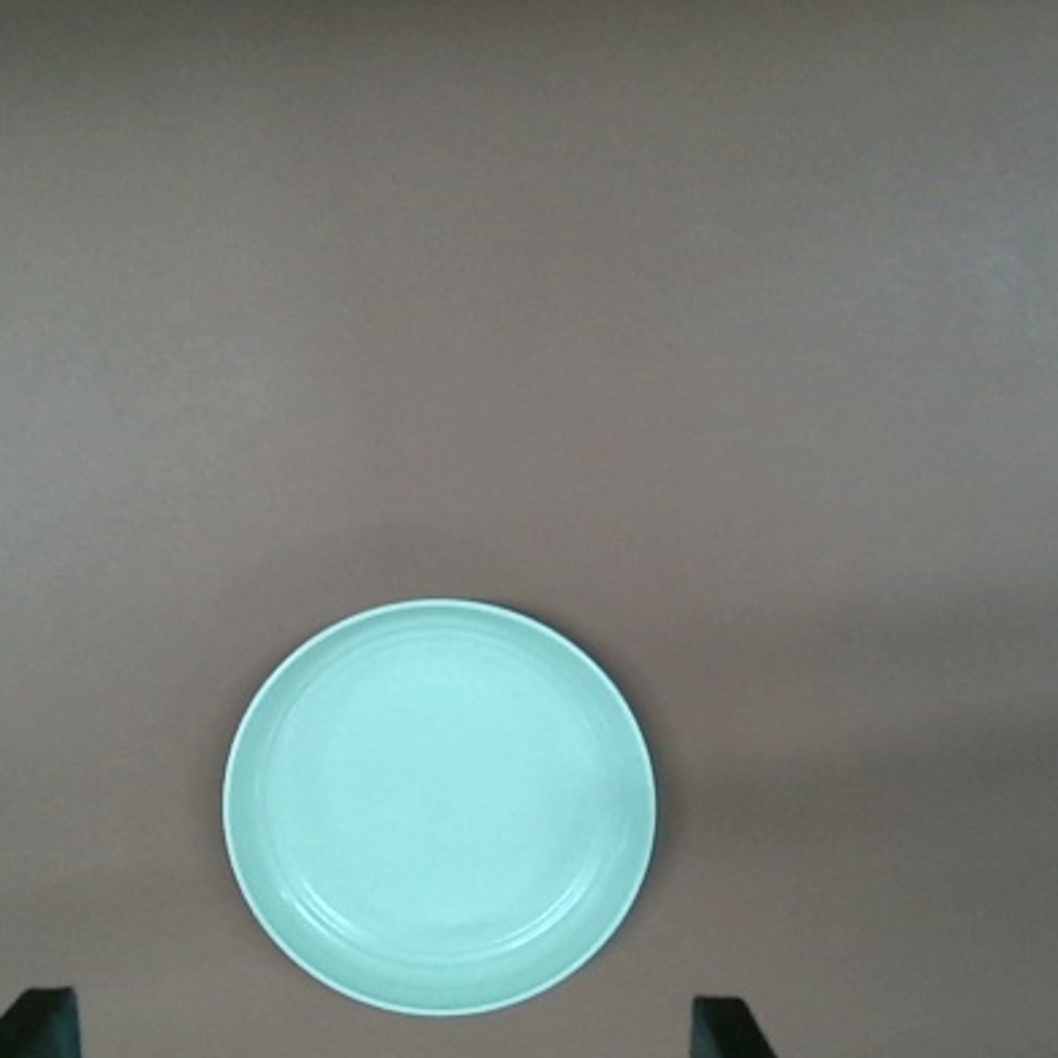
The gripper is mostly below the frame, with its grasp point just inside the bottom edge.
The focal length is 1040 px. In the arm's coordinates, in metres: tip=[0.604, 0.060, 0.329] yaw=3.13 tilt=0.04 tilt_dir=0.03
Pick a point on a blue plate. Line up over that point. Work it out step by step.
Blue plate: pixel (441, 772)
Where the gripper would land: (463, 684)
Offset right in the picture ≈ -0.011 m
Offset up in the picture ≈ -0.042 m
Picture right, in the arm's axes = (cos(yaw), sin(yaw)) = (cos(3.13), sin(3.13)) = (-1.000, 0.012)
Picture up, in the arm's axes = (-sin(yaw), cos(yaw)) = (-0.012, -1.000)
Move = offset right × picture right + offset up × picture up = -0.011 × (-1.000, 0.012) + (-0.042) × (-0.012, -1.000) = (0.012, 0.042) m
Target = tip + move = (0.604, 0.060) + (0.012, 0.042) = (0.616, 0.102) m
Distance to move = √(0.012² + 0.042²) = 0.044 m
Lined up before the move (within 0.02 m)? 0.044 ≥ 0.02, so no
